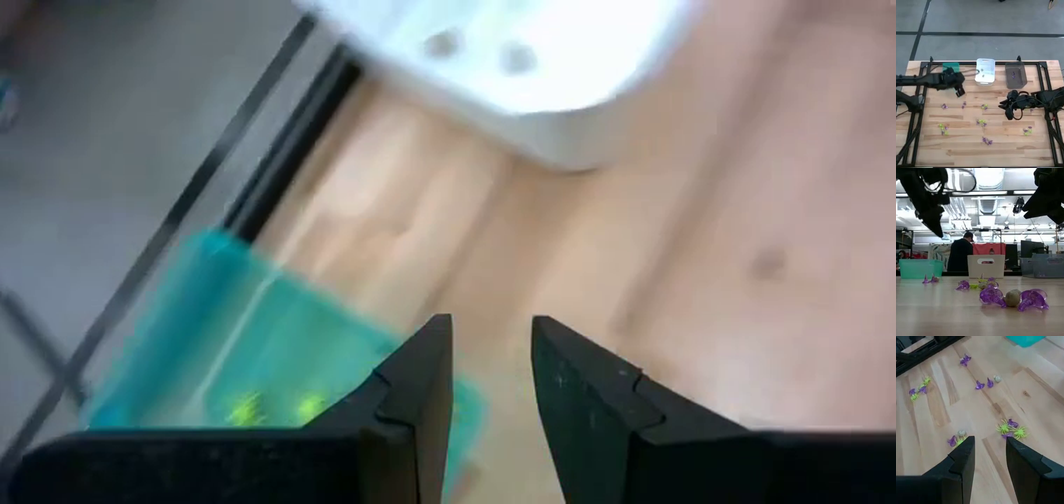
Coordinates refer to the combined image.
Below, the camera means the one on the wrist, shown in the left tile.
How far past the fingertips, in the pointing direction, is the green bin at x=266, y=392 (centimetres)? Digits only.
13.8
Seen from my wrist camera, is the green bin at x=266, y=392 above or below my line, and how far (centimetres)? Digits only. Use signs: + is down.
12.0
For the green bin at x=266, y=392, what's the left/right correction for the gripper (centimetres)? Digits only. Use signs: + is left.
12.6
